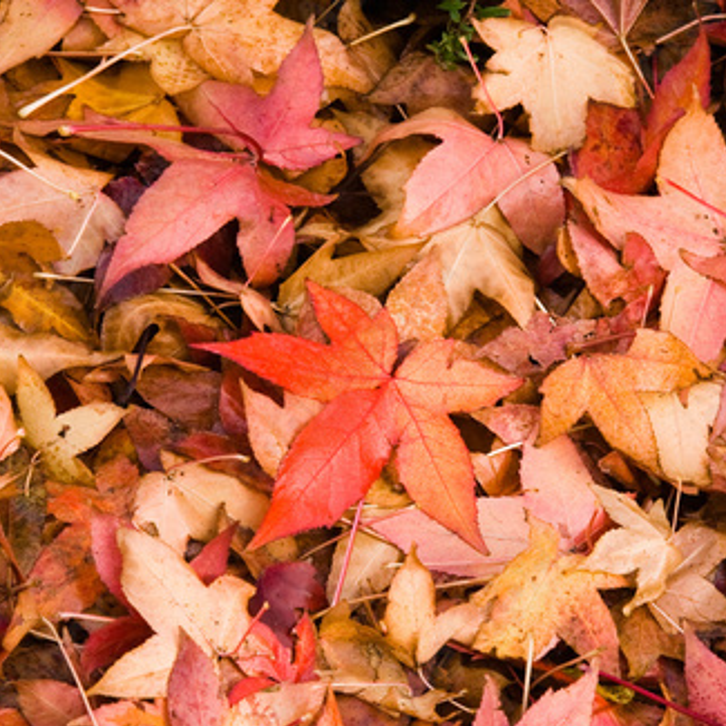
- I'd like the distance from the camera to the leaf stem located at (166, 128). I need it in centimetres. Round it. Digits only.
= 41
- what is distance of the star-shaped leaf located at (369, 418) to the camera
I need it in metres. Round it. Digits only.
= 0.39
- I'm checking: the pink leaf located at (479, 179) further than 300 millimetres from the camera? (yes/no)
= yes
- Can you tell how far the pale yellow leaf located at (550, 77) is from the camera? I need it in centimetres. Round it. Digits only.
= 43
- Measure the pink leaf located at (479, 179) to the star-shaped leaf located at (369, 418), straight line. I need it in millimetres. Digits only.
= 106
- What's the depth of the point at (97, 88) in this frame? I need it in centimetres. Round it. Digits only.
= 43
